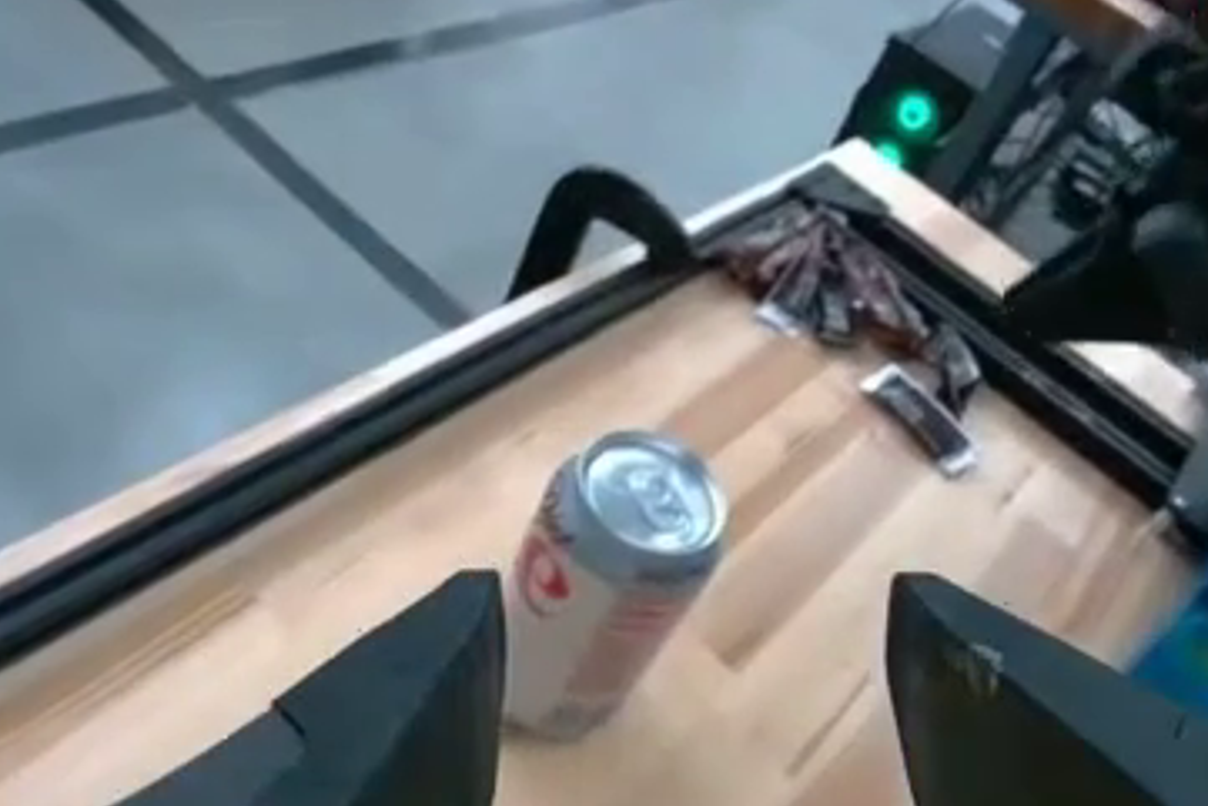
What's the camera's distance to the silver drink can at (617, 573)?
Approximately 35.9 centimetres.

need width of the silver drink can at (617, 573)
About 6.0 centimetres, judging by the image.

